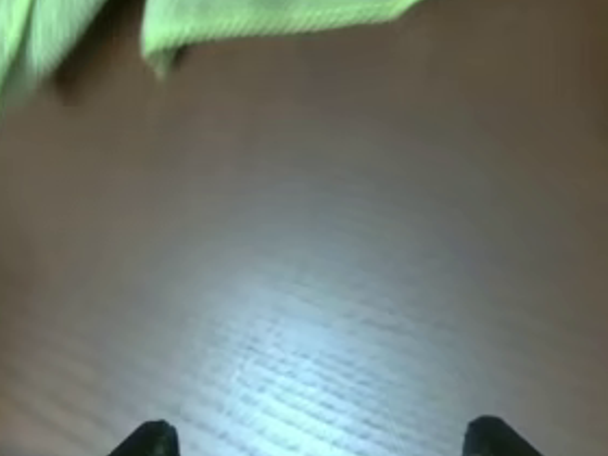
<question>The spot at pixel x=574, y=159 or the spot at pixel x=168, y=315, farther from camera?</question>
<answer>The spot at pixel x=168, y=315, by depth.</answer>
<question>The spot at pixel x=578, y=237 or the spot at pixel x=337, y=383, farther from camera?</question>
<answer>The spot at pixel x=337, y=383, by depth.</answer>
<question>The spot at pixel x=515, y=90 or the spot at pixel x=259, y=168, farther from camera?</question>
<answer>The spot at pixel x=259, y=168, by depth.</answer>
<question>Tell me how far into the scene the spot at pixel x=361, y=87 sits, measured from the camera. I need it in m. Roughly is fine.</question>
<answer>0.20 meters, roughly.</answer>
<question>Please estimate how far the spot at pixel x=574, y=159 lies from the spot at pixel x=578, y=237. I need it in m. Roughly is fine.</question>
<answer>Roughly 0.02 meters in a straight line.</answer>
